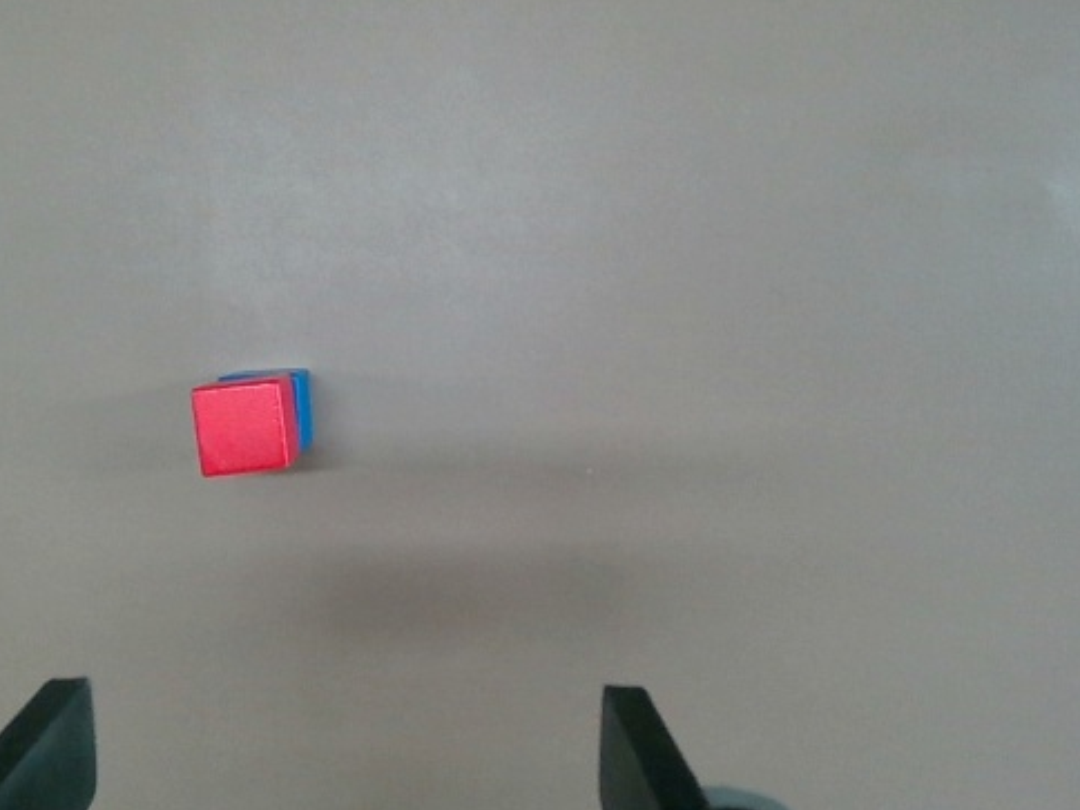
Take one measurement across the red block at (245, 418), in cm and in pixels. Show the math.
Actual span ≈ 5.1 cm
Endpoints: (241, 379), (251, 472)
Apparent span = √((251 - 241)² + (472 - 379)²) = 94 px
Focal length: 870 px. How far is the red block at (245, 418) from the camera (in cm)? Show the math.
Distance = focal length × actual span / apparent span = 870 × 5.1 / 94 = 47.2 cm
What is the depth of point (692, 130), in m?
0.549
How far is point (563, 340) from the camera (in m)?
0.562
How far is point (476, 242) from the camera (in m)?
0.556
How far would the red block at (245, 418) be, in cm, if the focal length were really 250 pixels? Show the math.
Distance = focal length × actual span / apparent span = 250 × 5.1 / 94 = 13.6 cm
